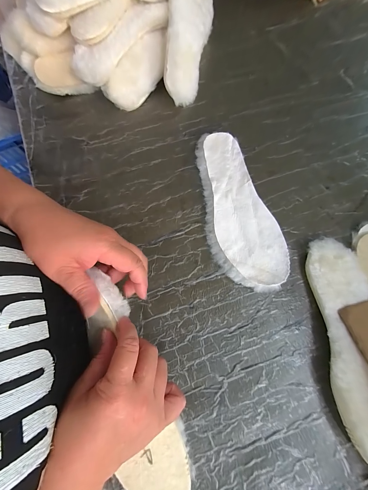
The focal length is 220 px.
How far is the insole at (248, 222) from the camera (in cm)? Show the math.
Opposite edges: (201, 135), (278, 289)
True size ≈ 26.7 cm
Size in the image = √((278 - 201)² + (289 - 135)²) = 172 px
Distance = focal length · true size / size in the image = 220 · 26.7 / 172 = 34.2 cm
